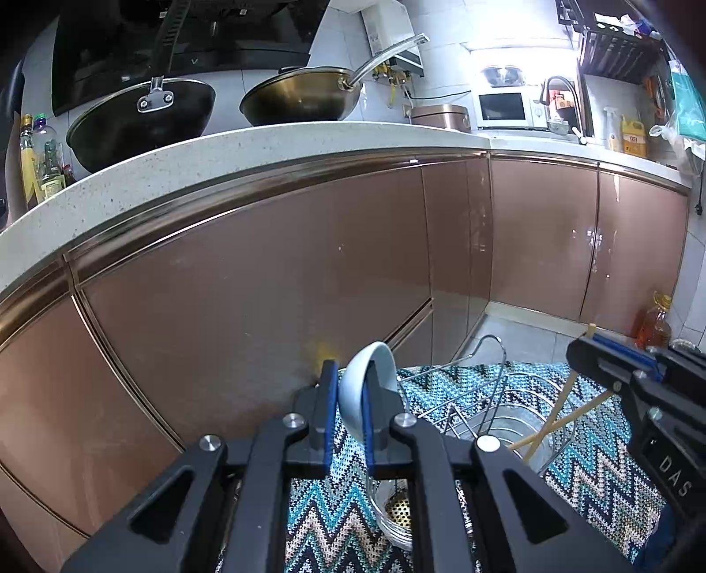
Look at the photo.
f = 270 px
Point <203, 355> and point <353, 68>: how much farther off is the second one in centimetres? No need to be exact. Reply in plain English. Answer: The gap is 72 centimetres.
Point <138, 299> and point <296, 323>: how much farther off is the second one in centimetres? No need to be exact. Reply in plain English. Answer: The gap is 15 centimetres.
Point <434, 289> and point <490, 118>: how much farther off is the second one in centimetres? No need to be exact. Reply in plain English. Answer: The gap is 48 centimetres.
